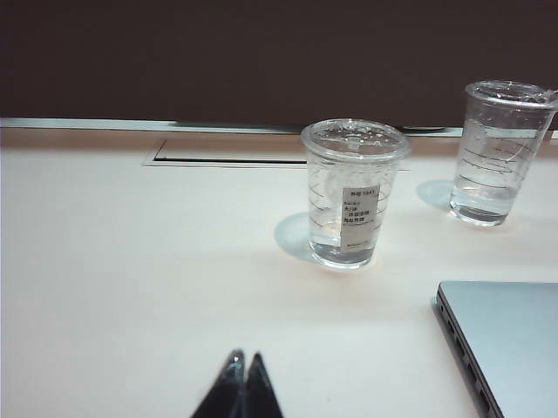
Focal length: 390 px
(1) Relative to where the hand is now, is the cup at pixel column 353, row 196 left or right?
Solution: right
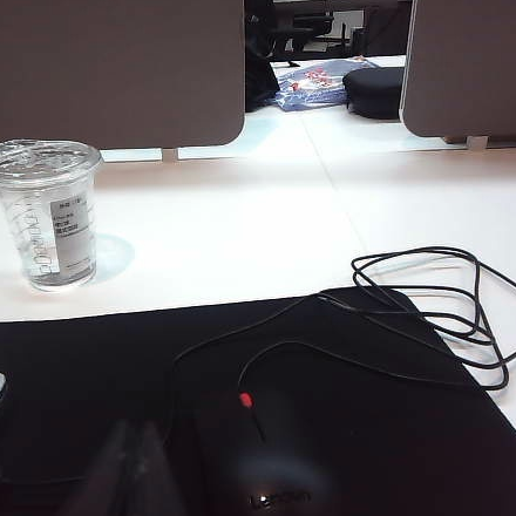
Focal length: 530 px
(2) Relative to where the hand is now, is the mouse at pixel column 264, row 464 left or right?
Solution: right
